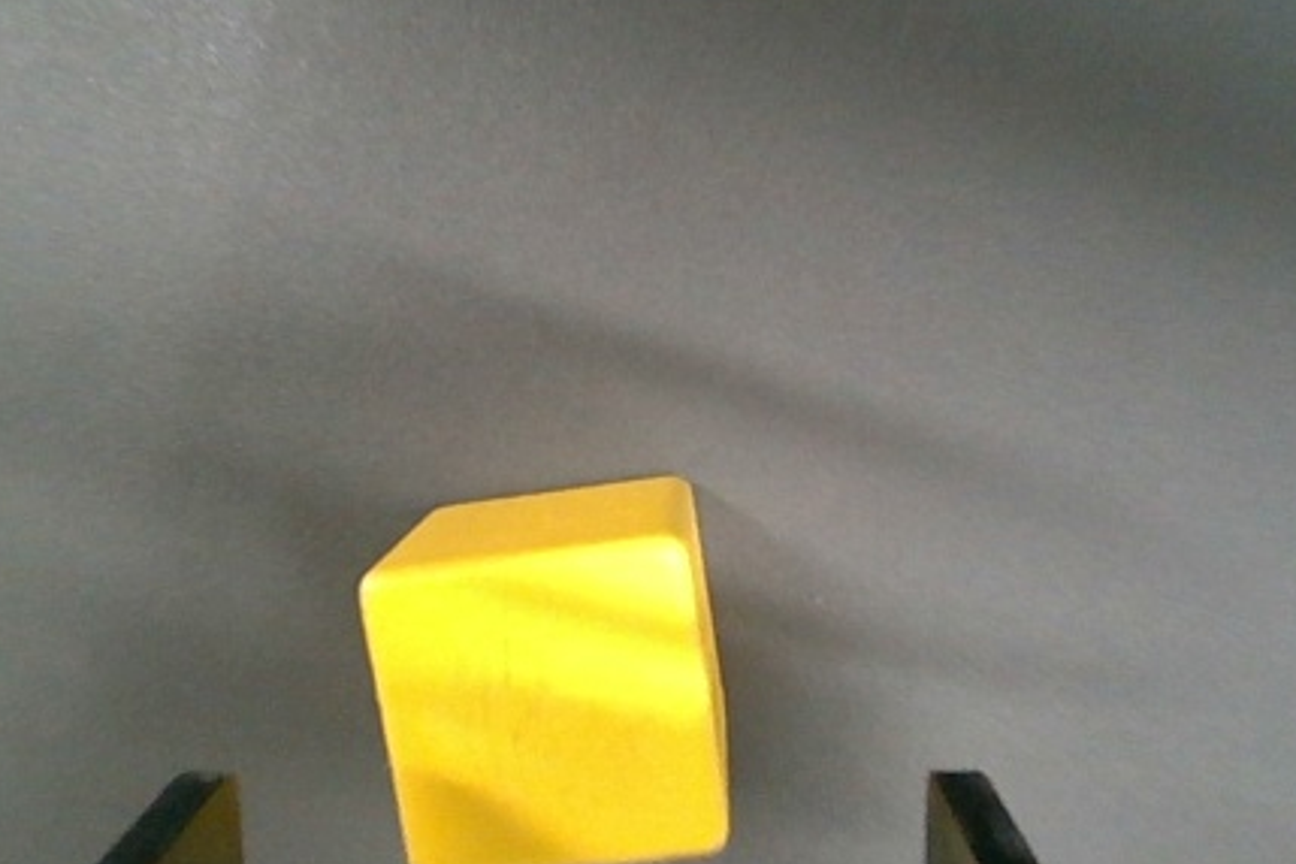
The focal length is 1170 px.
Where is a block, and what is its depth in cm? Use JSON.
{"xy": [539, 623], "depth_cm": 16.7}
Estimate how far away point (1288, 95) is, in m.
0.210
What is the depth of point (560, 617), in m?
0.167
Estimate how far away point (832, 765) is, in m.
0.226
